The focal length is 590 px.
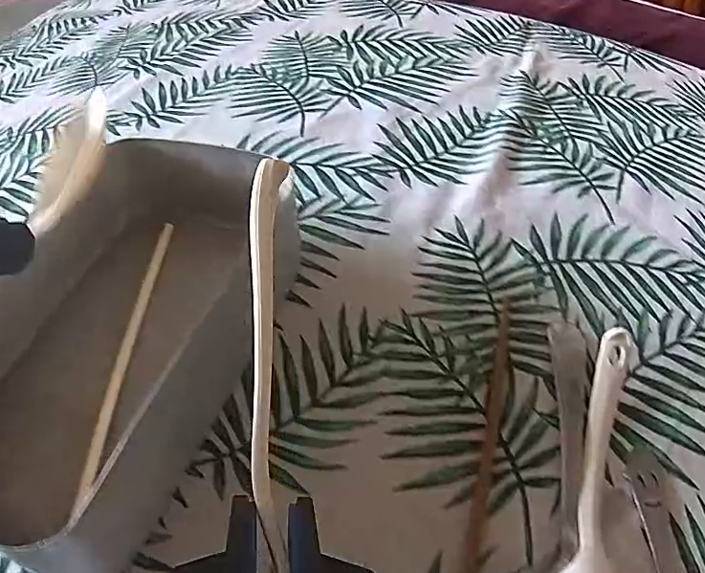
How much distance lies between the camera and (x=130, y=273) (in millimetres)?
298

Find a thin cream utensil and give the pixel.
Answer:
(263, 340)

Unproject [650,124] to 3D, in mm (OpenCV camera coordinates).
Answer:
(232, -130, 404)

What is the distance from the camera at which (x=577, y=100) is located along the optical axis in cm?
42.2

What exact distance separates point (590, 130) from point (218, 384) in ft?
1.045

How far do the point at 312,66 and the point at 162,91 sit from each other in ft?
0.400

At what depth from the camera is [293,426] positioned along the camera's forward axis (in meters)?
0.238

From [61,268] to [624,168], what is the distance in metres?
0.351

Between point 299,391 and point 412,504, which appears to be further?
point 299,391

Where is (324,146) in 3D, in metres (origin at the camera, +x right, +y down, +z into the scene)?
(-0.016, -0.090, 0.374)

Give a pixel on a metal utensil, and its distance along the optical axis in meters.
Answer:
(567, 397), 0.243 meters

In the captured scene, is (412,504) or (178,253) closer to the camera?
(412,504)

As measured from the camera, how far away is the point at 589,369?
0.254 m

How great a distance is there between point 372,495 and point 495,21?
0.473 metres

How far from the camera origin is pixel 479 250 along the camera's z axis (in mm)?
304

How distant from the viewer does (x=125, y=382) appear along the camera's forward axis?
0.823 feet

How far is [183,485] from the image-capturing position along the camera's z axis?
8.61 inches

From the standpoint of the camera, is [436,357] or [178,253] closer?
[436,357]

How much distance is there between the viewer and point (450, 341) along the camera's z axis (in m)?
0.267
